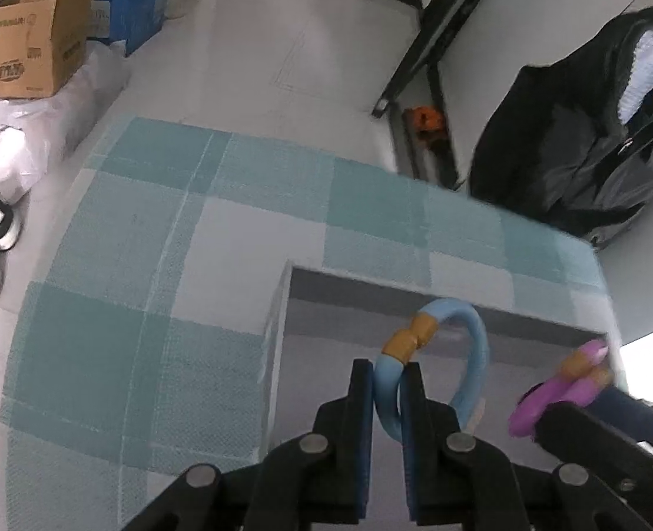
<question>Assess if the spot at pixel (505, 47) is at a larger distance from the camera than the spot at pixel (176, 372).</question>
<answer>Yes.</answer>
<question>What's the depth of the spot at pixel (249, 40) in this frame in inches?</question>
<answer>41.0 in.</answer>
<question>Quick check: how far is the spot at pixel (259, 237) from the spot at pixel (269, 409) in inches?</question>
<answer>4.6 in.</answer>
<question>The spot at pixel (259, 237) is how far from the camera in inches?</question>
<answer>7.8 in.</answer>
